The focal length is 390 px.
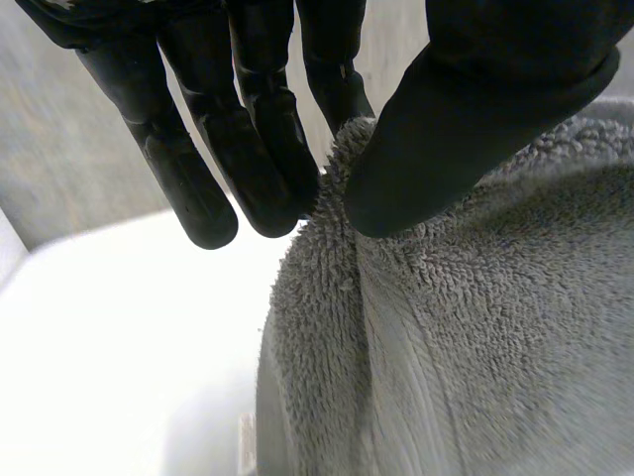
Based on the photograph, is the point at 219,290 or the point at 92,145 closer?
the point at 219,290

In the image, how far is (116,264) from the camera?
0.556 m

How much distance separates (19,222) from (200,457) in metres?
0.584

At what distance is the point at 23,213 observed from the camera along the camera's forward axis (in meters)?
0.643

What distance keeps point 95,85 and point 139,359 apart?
1.472 ft

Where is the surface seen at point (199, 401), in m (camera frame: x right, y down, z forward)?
(-0.099, 0.133, 0.323)

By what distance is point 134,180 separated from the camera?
674mm

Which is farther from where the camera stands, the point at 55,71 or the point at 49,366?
the point at 55,71

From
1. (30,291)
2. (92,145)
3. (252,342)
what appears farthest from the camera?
(92,145)

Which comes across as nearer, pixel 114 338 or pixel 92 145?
pixel 114 338

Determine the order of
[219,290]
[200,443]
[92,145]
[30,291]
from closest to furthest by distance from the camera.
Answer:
[200,443], [219,290], [30,291], [92,145]

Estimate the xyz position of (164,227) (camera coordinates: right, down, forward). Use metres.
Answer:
(-0.254, -0.023, 0.645)

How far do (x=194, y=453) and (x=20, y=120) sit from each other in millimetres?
582

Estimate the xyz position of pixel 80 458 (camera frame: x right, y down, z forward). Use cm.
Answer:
(-18.1, 16.6, 29.4)

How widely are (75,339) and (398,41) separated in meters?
0.687

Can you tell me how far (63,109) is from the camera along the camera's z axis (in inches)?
23.47

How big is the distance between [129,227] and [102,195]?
0.235 ft

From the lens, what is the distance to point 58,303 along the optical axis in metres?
0.489

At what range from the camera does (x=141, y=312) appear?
1.458 ft

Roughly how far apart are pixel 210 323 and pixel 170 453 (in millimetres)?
142

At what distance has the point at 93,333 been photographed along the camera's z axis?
1.392 feet

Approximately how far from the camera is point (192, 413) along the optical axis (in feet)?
1.030

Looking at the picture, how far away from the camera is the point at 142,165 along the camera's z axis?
66.6 cm
